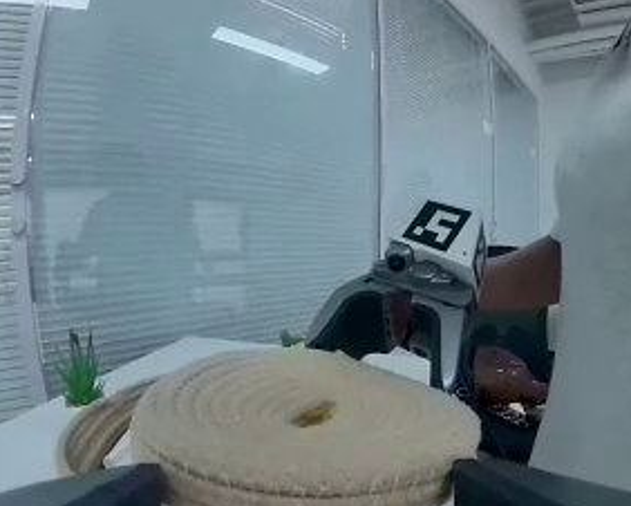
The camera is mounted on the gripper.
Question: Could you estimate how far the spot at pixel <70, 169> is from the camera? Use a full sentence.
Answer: The spot at pixel <70, 169> is at a depth of 632 millimetres.

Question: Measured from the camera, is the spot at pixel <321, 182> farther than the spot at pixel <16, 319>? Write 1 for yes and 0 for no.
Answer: 1

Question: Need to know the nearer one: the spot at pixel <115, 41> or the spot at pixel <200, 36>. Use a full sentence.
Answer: Between the spot at pixel <115, 41> and the spot at pixel <200, 36>, the one closer to the camera is the spot at pixel <115, 41>.

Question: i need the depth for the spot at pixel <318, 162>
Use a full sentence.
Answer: The distance between the lens and the spot at pixel <318, 162> is 1066 millimetres.

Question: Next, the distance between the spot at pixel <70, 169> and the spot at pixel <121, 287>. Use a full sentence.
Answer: From the spot at pixel <70, 169> to the spot at pixel <121, 287> it is 282 millimetres.

